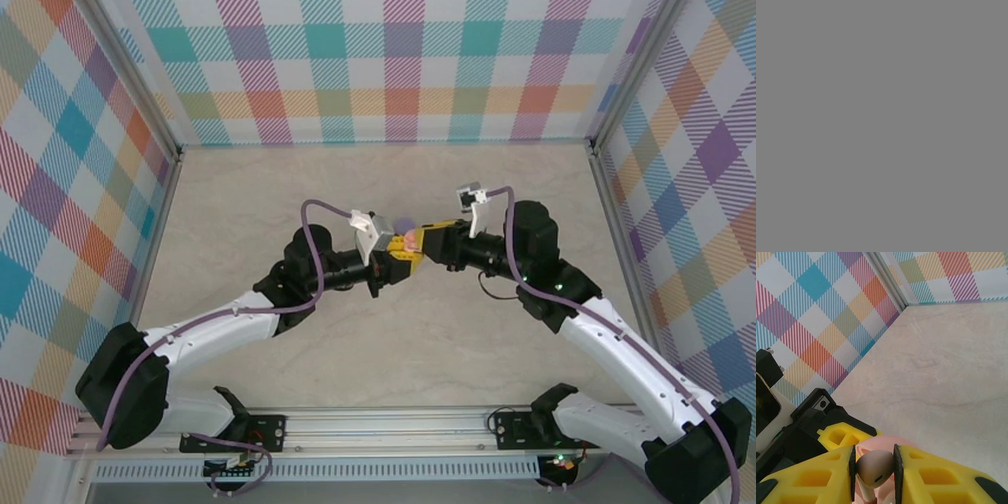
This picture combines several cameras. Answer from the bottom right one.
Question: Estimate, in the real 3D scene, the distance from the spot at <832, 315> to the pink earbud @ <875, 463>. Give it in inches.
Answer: 28.7 inches

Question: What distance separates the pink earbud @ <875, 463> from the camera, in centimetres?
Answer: 8.3 centimetres

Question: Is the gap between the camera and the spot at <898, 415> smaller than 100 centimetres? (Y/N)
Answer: Y

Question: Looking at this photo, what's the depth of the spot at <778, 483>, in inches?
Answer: 2.3 inches

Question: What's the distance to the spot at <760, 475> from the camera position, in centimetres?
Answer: 12.4 centimetres

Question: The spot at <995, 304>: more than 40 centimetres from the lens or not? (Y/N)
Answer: Y

